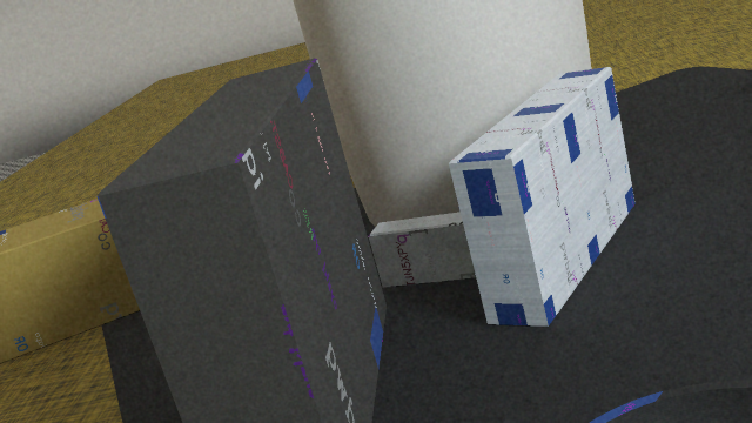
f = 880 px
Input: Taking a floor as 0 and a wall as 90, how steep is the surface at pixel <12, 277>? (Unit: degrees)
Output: 90 degrees
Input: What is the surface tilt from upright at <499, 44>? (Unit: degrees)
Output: 2 degrees
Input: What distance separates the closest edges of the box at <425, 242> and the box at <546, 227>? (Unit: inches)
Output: 0.7 in
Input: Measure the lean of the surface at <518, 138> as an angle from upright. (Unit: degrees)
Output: 89 degrees
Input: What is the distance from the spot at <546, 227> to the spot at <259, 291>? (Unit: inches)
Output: 5.7 in
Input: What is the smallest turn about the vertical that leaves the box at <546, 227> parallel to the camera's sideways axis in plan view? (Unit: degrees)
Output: 59 degrees
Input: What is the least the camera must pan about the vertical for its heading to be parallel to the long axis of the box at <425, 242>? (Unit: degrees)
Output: 67 degrees
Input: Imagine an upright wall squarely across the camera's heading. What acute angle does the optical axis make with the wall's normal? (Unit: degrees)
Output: 18 degrees
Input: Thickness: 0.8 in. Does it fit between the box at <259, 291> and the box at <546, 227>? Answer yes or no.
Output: yes
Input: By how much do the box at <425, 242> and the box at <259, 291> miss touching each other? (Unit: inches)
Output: 0.8 in
